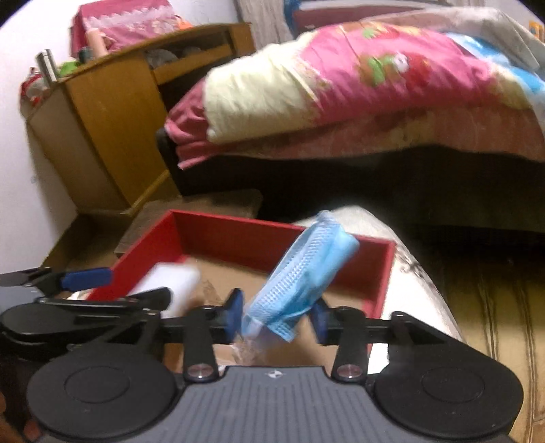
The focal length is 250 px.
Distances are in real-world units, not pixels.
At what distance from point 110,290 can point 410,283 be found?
342 mm

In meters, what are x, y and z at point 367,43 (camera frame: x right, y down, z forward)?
(0.134, -0.282, 0.271)

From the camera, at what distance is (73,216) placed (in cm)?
89.1

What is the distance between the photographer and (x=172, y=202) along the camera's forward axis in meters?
0.48

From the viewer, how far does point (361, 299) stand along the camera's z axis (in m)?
0.24

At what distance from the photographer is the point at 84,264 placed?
2.702 feet

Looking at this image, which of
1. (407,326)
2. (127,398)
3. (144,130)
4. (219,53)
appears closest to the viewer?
(127,398)

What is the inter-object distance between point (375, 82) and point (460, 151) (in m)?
0.17

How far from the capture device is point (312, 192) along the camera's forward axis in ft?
1.40

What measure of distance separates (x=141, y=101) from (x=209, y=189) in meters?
0.55

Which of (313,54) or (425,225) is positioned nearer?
(313,54)

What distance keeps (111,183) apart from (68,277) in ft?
2.13

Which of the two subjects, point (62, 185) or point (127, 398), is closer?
point (127, 398)

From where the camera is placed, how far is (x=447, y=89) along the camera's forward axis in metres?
0.23

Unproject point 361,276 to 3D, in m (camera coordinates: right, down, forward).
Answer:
(0.085, 0.039, 0.237)

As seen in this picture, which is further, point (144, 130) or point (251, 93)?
point (144, 130)

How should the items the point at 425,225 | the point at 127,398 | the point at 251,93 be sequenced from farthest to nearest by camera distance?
1. the point at 425,225
2. the point at 251,93
3. the point at 127,398

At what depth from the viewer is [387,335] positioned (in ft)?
0.28

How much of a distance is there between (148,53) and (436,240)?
3.604 ft

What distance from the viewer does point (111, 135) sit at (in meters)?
0.62

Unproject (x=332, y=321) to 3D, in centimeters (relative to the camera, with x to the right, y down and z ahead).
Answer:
(2.3, 3.3, 9.6)

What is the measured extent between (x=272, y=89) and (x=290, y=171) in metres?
0.14

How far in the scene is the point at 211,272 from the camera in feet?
1.04
